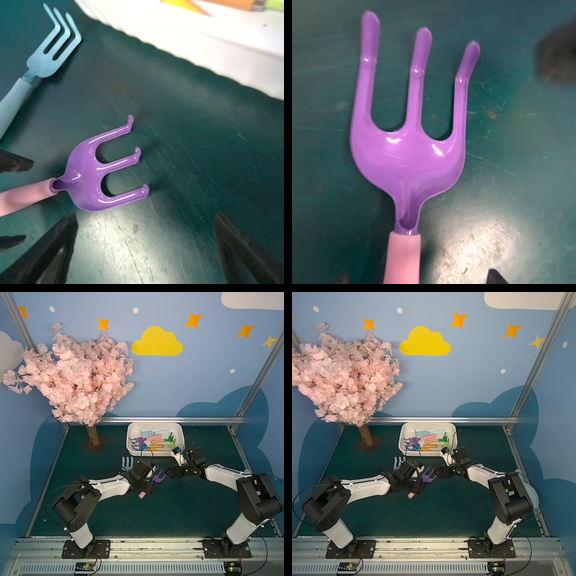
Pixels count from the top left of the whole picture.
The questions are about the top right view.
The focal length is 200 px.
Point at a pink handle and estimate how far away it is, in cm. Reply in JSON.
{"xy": [401, 275], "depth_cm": 10.4}
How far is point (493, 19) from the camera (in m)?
0.148
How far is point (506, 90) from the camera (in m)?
0.145
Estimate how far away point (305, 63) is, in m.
0.117
